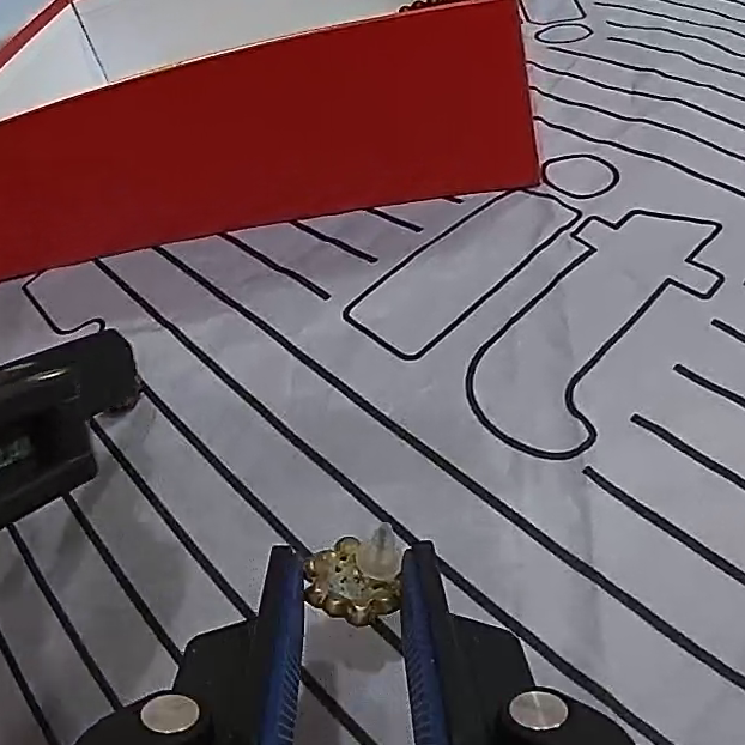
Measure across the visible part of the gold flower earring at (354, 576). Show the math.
True span ≈ 1.6 cm
Endpoints: (337, 542), (375, 618)
Span in the image = √((375 - 337)² + (618 - 542)²) = 85 px
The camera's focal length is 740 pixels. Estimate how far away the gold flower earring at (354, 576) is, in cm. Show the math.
Distance = focal length × true span / span in the image = 740 × 1.6 / 85 = 13.9 cm
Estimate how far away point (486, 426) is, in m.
0.17
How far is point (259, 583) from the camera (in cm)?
16.1
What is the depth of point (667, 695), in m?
0.12
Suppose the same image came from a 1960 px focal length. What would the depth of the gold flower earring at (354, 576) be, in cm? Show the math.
Distance = focal length × true span / span in the image = 1960 × 1.6 / 85 = 36.9 cm
